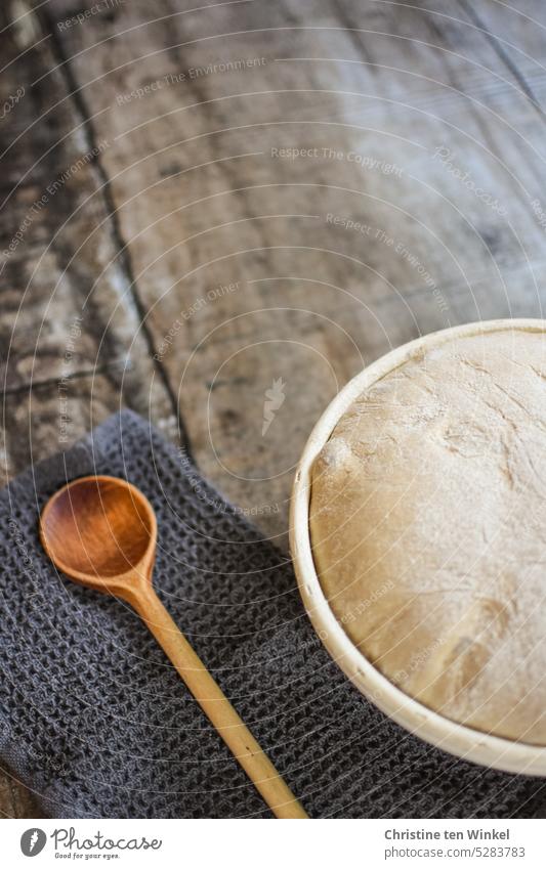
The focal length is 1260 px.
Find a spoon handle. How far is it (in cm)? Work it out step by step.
Location: (217, 707)
Endpoints: (139, 595), (293, 816)
Size in pixels = sqrt((293 - 139)^2 + (816 - 595)^2) = 269 px
Actual size: about 13.3 cm
Distance = focal length * actual size / size in pixels = 1260 * 13.3 / 269 = 62.3 cm
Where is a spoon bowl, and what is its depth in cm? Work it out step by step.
Location: (99, 531)
Endpoints: (44, 510), (155, 551)
Size in pixels = sqrt((155 - 44)^2 + (551 - 510)^2) = 118 px
Actual size: about 6.3 cm
Distance = focal length * actual size / size in pixels = 1260 * 6.3 / 118 = 67.3 cm
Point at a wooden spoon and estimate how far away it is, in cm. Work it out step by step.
Location: (123, 568)
Endpoints: (68, 485), (292, 817)
Size in pixels = sqrt((292 - 68)^2 + (817 - 485)^2) = 400 px
Actual size: about 21.0 cm
Distance = focal length * actual size / size in pixels = 1260 * 21.0 / 400 = 66.2 cm
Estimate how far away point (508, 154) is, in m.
0.788
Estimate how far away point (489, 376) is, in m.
0.581
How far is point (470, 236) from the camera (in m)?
0.792
